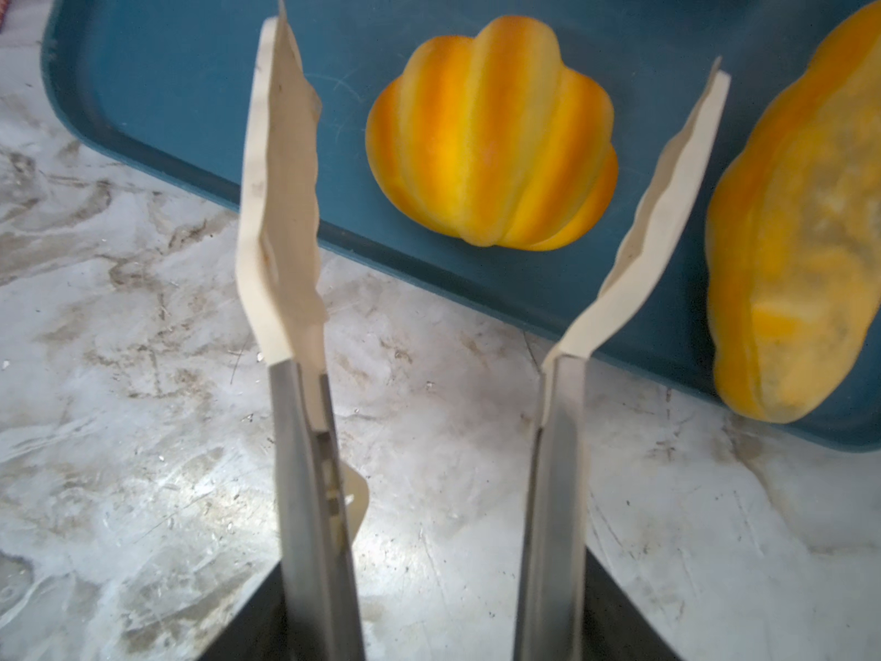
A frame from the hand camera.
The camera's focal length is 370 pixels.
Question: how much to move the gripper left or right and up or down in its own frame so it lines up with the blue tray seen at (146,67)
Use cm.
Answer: 12.0 cm to the left, then 10.9 cm up

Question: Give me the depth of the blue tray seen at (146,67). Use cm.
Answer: ~15.6 cm

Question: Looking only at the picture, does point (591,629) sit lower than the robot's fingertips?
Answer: yes

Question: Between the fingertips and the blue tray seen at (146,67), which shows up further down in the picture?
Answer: the fingertips

